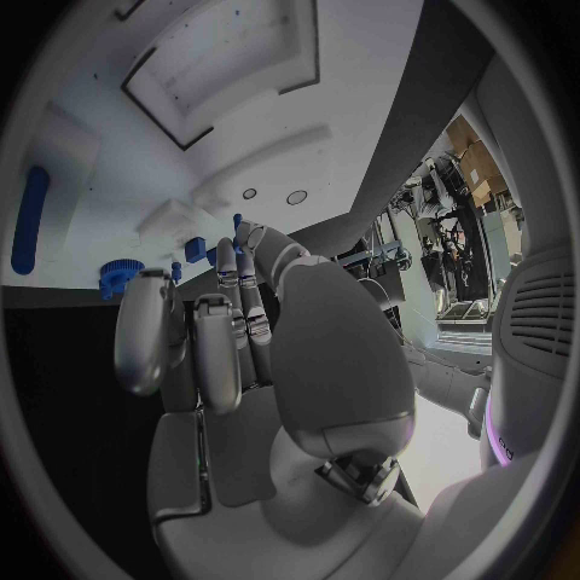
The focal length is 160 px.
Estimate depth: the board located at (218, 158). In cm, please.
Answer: 9 cm
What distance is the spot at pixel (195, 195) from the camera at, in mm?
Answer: 106 mm
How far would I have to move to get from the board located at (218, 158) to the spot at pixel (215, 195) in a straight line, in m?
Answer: 0.03 m
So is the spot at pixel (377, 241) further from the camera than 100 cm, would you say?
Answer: yep
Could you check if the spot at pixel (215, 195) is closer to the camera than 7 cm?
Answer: nope
